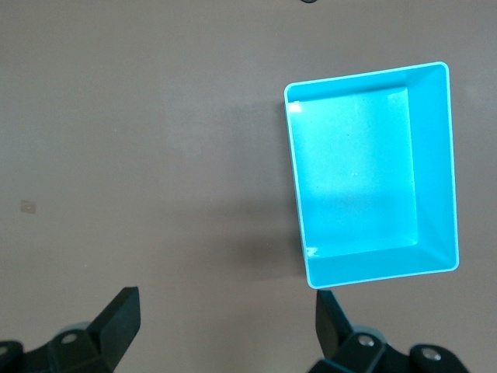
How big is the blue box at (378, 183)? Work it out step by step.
Actual span: about 31.8 cm
Edge pixels: (365, 73), (390, 277)
Span in pixels = sqrt((390 - 365)^2 + (277 - 73)^2) = 206 px
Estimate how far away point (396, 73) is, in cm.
44.8
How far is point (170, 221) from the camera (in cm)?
56.8
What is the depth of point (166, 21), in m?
0.520
